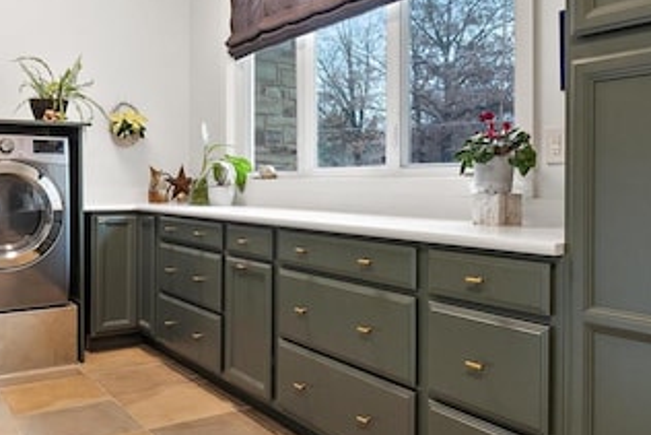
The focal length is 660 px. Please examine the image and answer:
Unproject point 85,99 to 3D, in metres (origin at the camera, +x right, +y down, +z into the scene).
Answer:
(-1.56, -0.77, 4.19)

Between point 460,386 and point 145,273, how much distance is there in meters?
2.40

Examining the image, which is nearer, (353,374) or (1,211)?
(353,374)

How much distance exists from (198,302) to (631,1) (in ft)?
7.73

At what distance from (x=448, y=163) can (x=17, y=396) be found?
2265 mm

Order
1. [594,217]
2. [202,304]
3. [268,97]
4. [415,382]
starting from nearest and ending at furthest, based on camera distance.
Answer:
[594,217] < [415,382] < [202,304] < [268,97]

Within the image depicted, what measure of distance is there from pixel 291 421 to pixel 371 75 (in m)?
1.67

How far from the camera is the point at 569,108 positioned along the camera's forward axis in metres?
1.60

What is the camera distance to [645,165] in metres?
1.46

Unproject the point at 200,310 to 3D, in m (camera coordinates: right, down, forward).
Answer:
(-0.61, 0.45, 3.20)

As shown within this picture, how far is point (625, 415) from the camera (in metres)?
1.51

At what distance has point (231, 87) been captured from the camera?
4.20 meters

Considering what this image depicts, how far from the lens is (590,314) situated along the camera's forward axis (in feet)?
5.14

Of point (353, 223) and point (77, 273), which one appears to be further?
point (77, 273)

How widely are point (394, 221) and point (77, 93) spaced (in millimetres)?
2586

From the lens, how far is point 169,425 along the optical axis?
2765mm

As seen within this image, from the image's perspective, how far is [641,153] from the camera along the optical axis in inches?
57.7

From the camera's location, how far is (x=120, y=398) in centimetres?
307

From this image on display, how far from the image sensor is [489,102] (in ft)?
8.57

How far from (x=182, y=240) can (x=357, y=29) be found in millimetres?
1402

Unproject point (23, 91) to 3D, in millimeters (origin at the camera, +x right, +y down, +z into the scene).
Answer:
(-1890, -787, 4005)

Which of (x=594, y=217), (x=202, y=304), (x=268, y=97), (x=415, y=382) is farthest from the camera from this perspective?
(x=268, y=97)

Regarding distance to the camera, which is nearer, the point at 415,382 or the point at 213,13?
the point at 415,382
